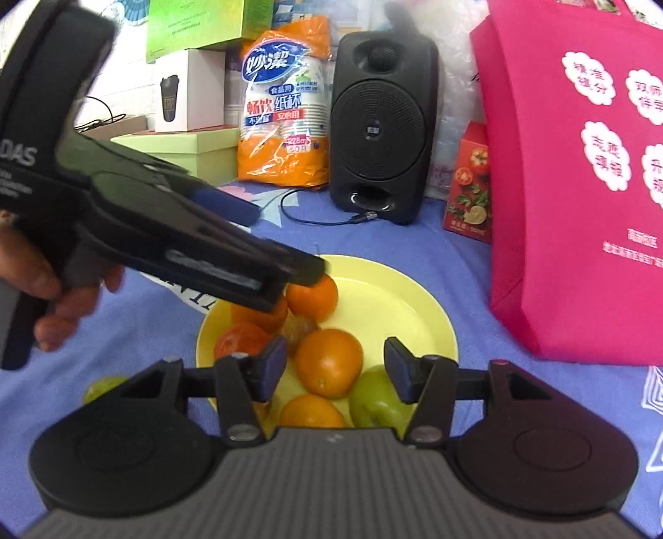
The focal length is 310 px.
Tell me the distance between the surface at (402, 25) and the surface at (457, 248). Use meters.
I'd say 0.29 m.
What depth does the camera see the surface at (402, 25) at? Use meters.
0.30 m or so.
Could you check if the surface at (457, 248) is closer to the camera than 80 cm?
yes
